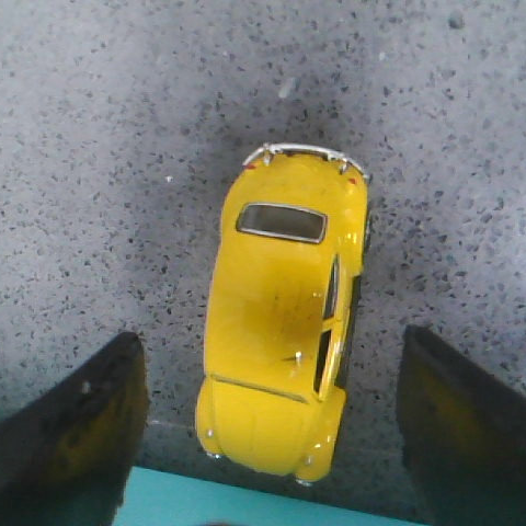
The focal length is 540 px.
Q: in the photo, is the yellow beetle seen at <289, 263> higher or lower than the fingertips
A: The yellow beetle seen at <289, 263> is higher in the photo.
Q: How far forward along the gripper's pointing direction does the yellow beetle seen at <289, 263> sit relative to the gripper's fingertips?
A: The axial distance from the jaws to the yellow beetle seen at <289, 263> is 1.3 inches.
